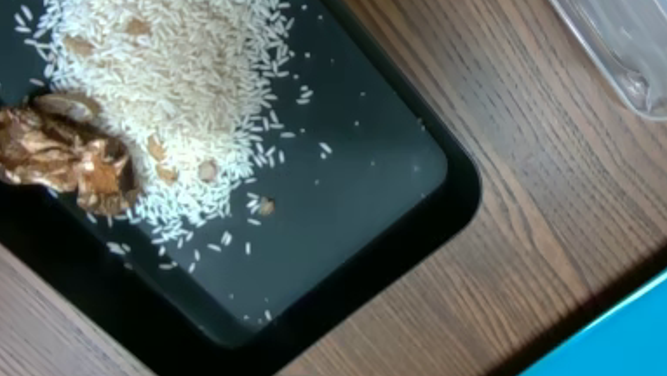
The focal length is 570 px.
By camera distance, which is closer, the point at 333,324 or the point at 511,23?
the point at 511,23

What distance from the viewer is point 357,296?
0.977 feet

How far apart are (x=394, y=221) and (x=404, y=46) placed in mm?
89

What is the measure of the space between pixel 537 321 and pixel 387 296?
0.088 metres

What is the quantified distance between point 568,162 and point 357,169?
0.110 m

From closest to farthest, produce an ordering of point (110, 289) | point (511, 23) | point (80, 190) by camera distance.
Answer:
point (511, 23), point (80, 190), point (110, 289)

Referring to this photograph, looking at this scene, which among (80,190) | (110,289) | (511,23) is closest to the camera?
(511,23)

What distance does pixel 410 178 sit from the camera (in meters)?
0.290

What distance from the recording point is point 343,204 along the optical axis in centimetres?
29.6

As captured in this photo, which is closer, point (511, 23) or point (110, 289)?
point (511, 23)

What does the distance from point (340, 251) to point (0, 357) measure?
205 millimetres

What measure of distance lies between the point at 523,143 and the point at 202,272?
0.600 feet

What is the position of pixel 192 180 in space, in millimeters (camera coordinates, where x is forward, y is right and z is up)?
(295, -70, 4)

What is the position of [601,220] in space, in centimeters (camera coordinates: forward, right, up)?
(29.0, 14.5, -1.7)

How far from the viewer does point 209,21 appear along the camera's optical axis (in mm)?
272

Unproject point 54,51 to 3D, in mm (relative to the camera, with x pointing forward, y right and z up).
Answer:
(281, -127, 63)

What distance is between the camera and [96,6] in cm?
27.4

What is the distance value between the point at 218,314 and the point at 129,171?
0.300ft

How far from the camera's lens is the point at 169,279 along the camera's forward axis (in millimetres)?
316

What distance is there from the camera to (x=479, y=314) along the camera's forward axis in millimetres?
311

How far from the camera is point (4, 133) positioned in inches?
10.68

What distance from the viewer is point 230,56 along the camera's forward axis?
0.906ft

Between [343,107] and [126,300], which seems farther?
[126,300]
